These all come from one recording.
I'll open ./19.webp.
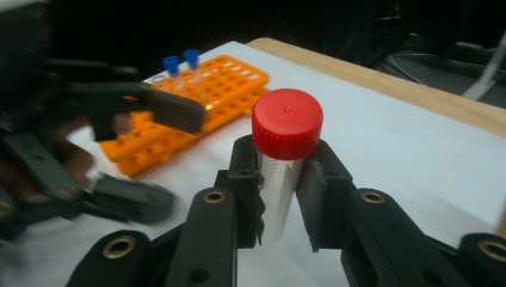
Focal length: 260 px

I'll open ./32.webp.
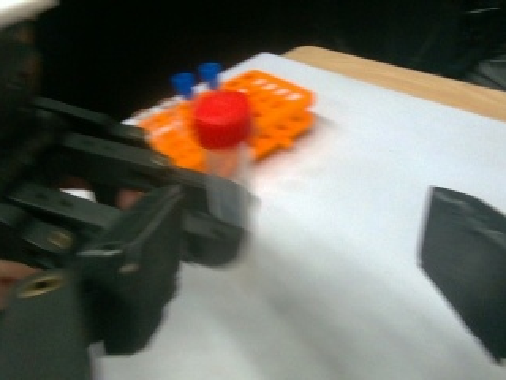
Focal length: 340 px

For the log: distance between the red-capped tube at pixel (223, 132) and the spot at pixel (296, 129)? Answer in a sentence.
The direct distance between the red-capped tube at pixel (223, 132) and the spot at pixel (296, 129) works out to 29.3 centimetres.
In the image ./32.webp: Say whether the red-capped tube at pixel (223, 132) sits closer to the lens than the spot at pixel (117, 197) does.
Yep.
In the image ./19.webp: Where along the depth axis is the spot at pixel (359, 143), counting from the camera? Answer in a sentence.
The depth at the spot at pixel (359, 143) is 32.9 centimetres.
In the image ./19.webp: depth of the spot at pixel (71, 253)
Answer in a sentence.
Looking through the camera, the spot at pixel (71, 253) is about 25.7 centimetres away.
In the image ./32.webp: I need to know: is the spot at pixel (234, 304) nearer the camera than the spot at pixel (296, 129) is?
Yep.
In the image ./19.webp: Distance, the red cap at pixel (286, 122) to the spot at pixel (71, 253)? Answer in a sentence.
The red cap at pixel (286, 122) and the spot at pixel (71, 253) sit about 28.8 centimetres from each other.
